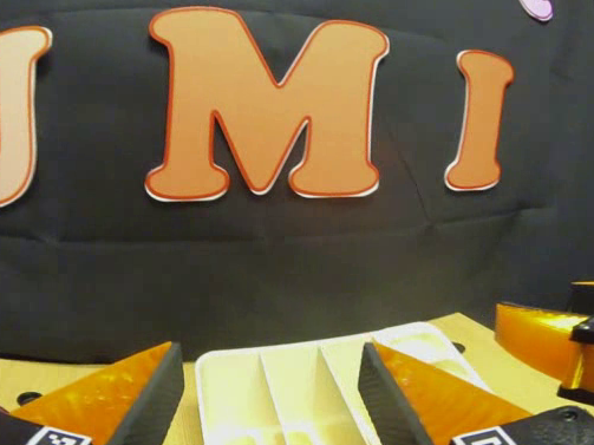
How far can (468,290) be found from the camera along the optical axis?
80.2 cm

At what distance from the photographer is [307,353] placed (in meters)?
0.52

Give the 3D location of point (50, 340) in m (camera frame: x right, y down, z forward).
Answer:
(-0.473, 0.274, 0.591)

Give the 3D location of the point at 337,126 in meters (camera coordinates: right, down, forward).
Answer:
(0.064, -0.166, 0.561)

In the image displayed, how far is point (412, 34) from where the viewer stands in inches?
21.91

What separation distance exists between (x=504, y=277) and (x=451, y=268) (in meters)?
0.21

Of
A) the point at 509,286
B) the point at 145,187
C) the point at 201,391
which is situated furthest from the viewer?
the point at 509,286

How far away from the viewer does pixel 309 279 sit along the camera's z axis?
678 mm

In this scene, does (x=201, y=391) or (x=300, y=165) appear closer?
(x=201, y=391)

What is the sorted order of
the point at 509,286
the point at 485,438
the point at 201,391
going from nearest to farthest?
the point at 485,438
the point at 201,391
the point at 509,286

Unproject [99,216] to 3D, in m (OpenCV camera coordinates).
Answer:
(-0.300, -0.007, 0.521)

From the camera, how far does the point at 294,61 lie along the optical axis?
50.8 cm

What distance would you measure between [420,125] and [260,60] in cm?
30.6

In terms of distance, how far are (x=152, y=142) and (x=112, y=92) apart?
102 millimetres

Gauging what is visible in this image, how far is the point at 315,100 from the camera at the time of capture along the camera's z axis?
1.760 feet

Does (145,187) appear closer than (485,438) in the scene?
No

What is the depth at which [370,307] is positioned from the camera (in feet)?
2.44

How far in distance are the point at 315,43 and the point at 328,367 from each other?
1.737 feet

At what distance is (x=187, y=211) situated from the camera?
55.5 centimetres

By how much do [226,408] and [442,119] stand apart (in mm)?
655

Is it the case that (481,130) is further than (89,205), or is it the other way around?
(481,130)

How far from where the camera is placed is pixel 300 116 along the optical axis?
1.761ft

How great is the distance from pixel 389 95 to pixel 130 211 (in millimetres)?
469
